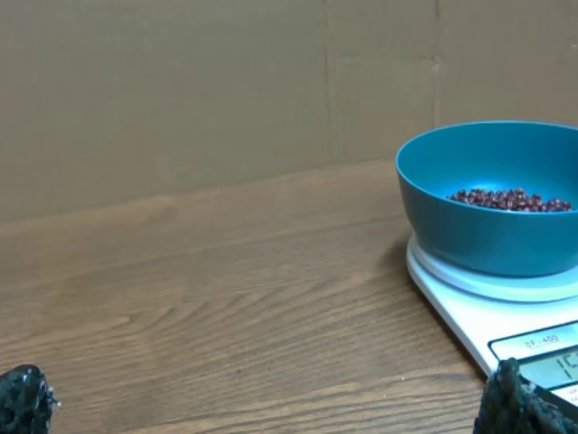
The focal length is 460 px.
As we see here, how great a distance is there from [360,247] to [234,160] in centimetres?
24.0

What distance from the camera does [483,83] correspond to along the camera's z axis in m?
0.624

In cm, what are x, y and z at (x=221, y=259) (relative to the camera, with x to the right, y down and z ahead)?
(-6.7, 4.3, 45.1)

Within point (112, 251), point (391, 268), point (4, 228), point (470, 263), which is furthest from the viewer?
point (4, 228)

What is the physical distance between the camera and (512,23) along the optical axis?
597mm

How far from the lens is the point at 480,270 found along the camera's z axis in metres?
0.330

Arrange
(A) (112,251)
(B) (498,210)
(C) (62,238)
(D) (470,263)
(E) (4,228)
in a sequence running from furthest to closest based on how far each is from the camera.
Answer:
(E) (4,228)
(C) (62,238)
(A) (112,251)
(D) (470,263)
(B) (498,210)

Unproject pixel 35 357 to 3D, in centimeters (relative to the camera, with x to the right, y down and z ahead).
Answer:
(-20.4, 11.3, 35.3)

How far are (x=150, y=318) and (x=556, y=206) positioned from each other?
0.350 metres

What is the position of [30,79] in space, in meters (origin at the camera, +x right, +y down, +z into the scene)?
(-0.302, -0.161, 0.521)

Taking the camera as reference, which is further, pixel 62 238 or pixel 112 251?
pixel 62 238

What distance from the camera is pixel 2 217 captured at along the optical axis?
1.912 feet

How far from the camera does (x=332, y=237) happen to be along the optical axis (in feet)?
1.531

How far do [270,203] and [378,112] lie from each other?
199 mm

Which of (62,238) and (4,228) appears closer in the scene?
(62,238)

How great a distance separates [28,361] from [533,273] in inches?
15.13

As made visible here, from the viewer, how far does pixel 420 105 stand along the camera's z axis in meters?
0.623

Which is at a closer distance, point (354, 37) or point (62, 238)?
point (62, 238)

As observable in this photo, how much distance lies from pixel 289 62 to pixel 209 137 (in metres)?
0.138

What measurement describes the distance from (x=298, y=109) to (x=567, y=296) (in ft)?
1.264

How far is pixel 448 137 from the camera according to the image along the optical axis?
0.413 m

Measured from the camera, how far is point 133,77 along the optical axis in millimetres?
541

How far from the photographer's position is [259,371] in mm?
318
